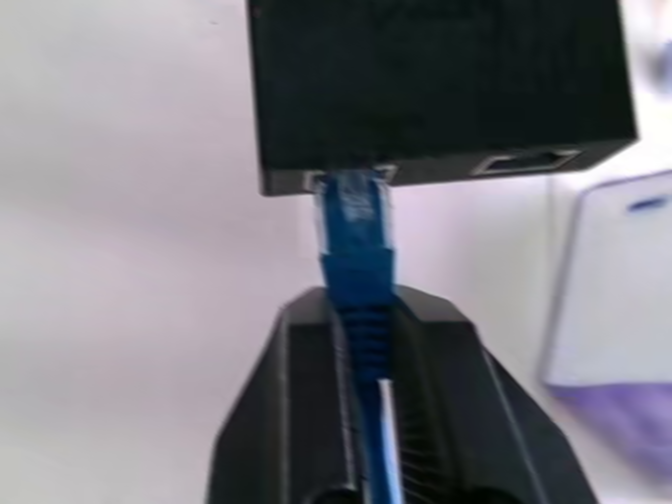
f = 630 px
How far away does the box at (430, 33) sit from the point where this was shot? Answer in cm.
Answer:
8.8 cm, roughly.
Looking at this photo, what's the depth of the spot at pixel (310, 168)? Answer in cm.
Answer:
8.6 cm, roughly.
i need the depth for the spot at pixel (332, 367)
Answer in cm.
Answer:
Roughly 7.3 cm from the viewpoint.
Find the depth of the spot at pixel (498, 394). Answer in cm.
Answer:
The spot at pixel (498, 394) sits about 6.9 cm away.
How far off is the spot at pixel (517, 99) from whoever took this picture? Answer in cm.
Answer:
The depth is 8.8 cm.
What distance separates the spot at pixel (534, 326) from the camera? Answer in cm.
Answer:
Maybe 24.1 cm.
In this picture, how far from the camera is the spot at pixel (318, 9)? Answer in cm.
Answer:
Looks like 8.6 cm.
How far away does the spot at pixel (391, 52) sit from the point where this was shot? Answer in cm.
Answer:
Around 8.7 cm.
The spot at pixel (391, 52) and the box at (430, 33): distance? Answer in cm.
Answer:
0.6 cm
